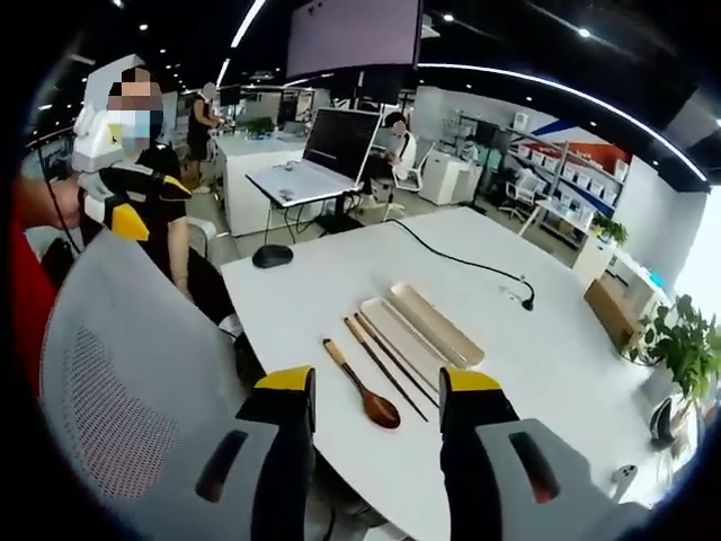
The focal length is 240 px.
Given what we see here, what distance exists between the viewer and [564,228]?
3.94 metres

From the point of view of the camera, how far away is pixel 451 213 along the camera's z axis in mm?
1073

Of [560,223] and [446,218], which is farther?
[560,223]

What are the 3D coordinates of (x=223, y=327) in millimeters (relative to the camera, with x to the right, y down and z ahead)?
(-341, 141, 458)

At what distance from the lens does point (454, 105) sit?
472.5 cm

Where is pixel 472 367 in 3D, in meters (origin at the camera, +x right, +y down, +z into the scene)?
(0.190, 0.192, 0.391)

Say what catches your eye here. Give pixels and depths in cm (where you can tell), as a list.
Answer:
- brown box (613, 300)
- mouse (268, 257): 51.7 cm
- spoon (358, 382): 32.8 cm
- black cable (461, 262)

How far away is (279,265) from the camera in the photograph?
536 mm

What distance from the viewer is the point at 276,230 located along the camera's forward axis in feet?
6.88

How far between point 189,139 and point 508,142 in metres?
6.14

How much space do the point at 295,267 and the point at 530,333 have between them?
1.962ft

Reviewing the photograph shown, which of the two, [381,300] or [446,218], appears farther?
[446,218]

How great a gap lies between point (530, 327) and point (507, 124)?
19.603ft

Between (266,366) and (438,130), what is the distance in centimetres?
602.4

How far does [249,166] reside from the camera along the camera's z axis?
1.69 meters

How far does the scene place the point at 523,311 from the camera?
1.795ft

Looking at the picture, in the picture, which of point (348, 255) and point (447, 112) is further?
point (447, 112)

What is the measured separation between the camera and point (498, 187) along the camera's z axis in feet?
15.86
